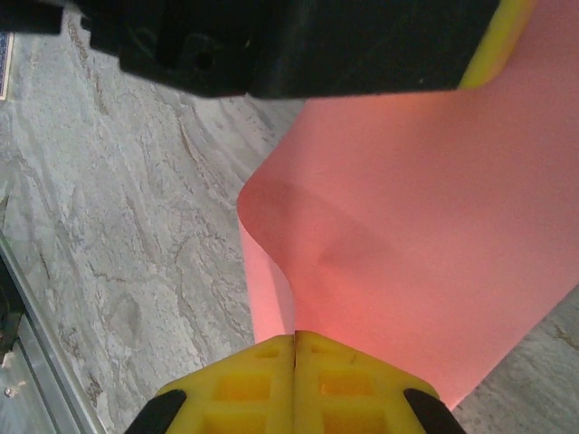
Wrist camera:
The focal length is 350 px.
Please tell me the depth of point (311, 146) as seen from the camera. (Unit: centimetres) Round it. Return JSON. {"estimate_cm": 13}
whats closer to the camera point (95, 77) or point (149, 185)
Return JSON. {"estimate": "point (149, 185)"}
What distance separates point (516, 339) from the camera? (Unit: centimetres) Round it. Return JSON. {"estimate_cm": 9}
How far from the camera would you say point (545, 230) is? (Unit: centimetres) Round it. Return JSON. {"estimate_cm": 9}
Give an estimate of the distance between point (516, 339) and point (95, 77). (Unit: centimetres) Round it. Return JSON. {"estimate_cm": 27}
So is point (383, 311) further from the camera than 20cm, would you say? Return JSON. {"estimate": false}
